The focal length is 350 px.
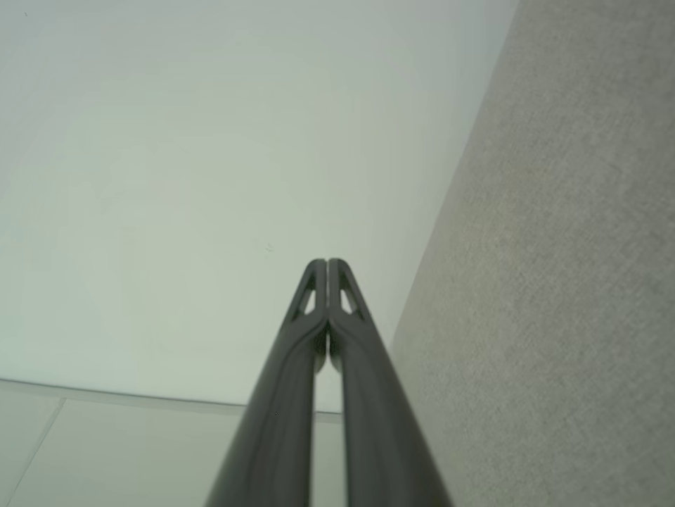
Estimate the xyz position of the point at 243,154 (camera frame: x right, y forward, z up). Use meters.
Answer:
(-0.167, 0.599, 0.177)

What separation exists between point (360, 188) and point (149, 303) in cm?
60.0

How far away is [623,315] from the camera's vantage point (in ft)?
0.53

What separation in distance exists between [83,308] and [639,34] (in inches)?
39.37

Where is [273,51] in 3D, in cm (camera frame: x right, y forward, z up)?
(-9.7, 50.3, 30.5)

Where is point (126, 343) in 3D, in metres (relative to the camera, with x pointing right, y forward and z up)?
(-0.554, 0.868, -0.234)

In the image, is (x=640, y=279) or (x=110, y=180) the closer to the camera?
(x=640, y=279)

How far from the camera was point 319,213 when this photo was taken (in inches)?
26.09

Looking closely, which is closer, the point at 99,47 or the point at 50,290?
the point at 99,47

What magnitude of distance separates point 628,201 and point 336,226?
1.755 feet

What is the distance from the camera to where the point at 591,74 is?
0.19m

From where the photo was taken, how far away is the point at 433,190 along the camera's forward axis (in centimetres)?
62.6

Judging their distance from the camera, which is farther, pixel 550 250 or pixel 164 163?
pixel 164 163

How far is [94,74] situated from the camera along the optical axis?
0.53 m

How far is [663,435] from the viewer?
139mm

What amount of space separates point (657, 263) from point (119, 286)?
0.93 m

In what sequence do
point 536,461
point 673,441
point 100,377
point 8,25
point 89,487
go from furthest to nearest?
point 100,377
point 89,487
point 8,25
point 536,461
point 673,441

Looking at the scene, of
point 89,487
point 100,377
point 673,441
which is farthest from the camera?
point 100,377

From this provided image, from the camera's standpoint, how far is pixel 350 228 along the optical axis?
0.68m

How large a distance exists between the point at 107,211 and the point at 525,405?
0.78 metres

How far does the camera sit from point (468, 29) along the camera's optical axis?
18.85 inches

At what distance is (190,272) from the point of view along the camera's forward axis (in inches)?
30.20

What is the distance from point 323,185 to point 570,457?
1.731 feet
